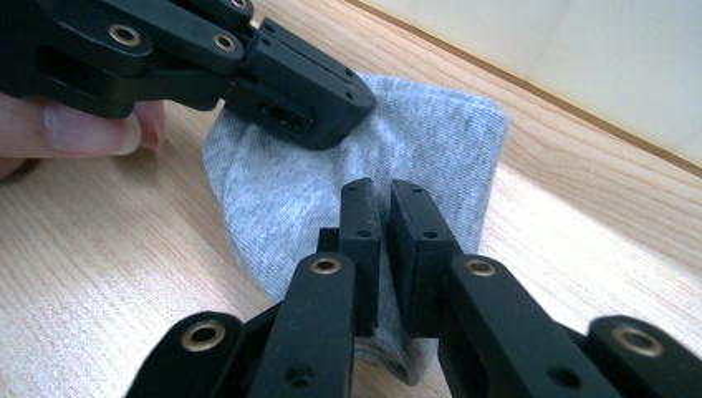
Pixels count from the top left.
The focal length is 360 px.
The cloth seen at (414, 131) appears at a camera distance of 9.4 centimetres.
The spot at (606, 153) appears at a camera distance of 13.6 centimetres.
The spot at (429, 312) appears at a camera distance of 7.3 centimetres.
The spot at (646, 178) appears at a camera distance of 13.0 centimetres.
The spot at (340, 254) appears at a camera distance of 6.9 centimetres.
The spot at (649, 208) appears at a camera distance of 12.4 centimetres.
